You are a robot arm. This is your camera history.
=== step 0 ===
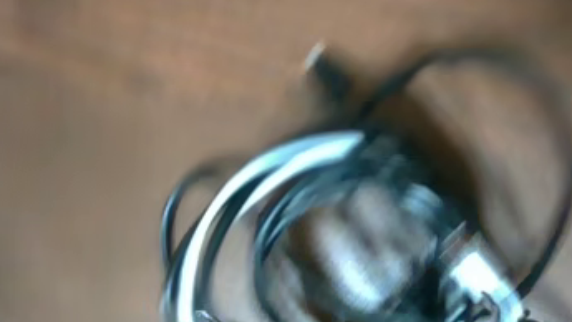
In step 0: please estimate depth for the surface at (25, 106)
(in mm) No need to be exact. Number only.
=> 299
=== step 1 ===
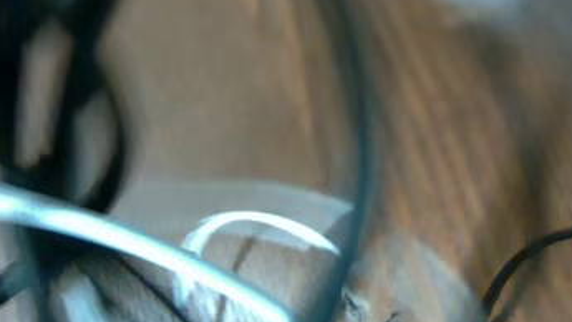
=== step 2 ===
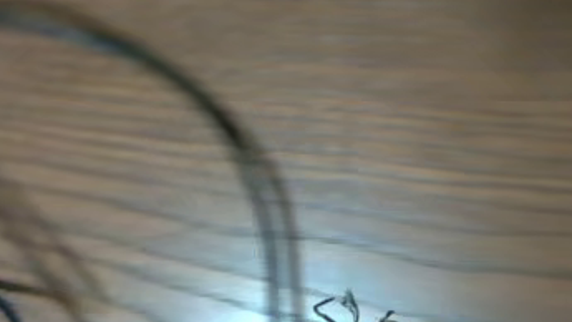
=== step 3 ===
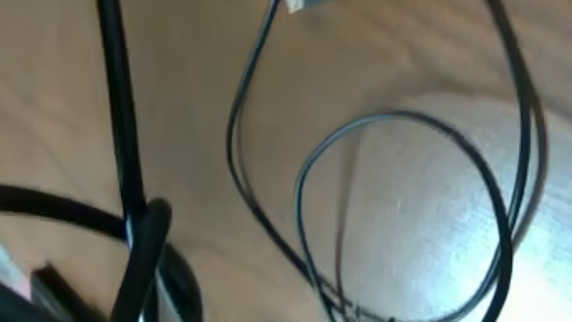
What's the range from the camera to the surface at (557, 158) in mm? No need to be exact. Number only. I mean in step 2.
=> 204
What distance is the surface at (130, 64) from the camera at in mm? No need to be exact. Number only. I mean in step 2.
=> 246
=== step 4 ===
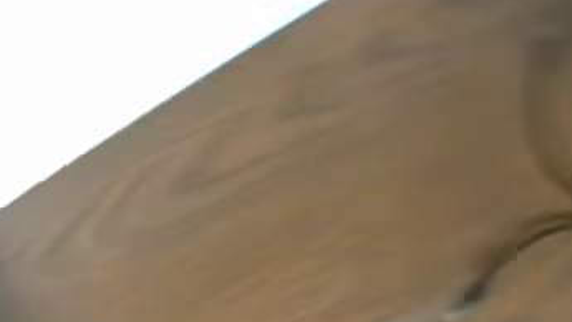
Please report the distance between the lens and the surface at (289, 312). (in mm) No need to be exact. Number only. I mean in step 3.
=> 382
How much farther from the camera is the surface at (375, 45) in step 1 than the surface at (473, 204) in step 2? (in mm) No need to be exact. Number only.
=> 61
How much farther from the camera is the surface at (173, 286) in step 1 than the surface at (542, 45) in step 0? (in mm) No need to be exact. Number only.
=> 74
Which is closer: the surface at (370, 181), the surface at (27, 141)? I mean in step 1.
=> surface at (370, 181)
